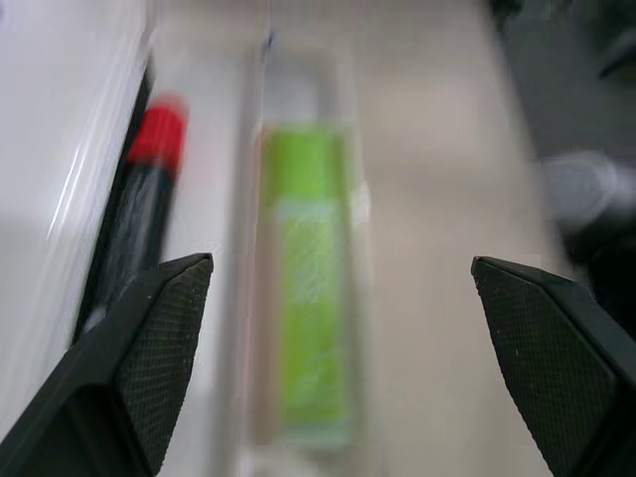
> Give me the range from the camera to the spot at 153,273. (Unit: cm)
The depth is 7.8 cm.
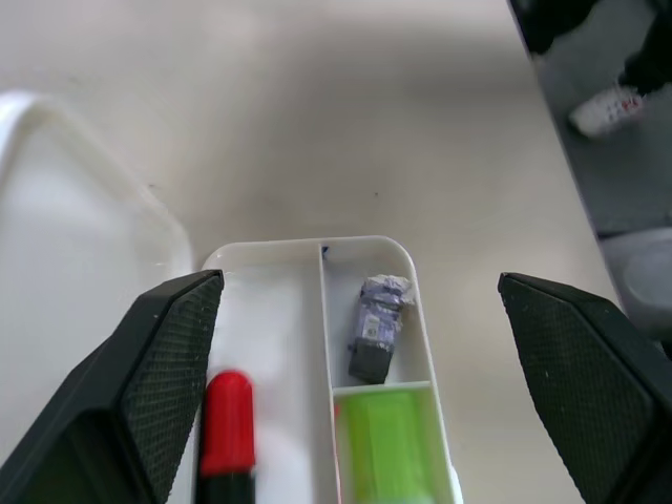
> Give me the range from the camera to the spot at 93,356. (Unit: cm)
The depth is 6.3 cm.
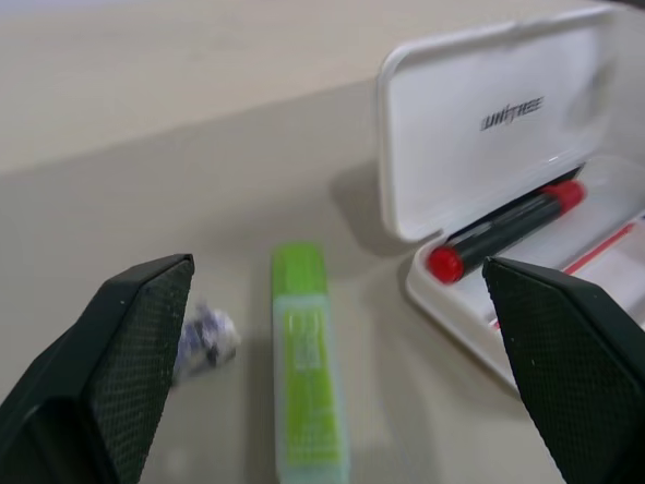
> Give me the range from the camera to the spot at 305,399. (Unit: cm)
The depth is 13.8 cm.
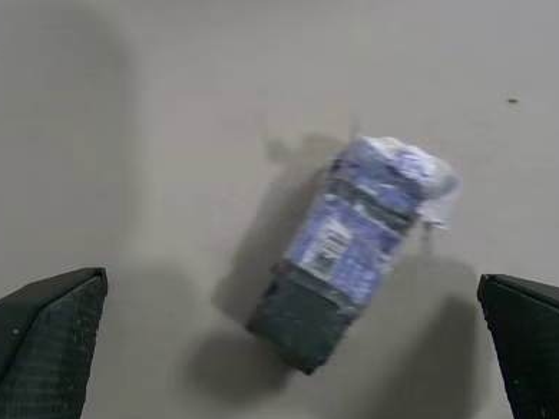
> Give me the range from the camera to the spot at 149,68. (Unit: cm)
The depth is 11.6 cm.
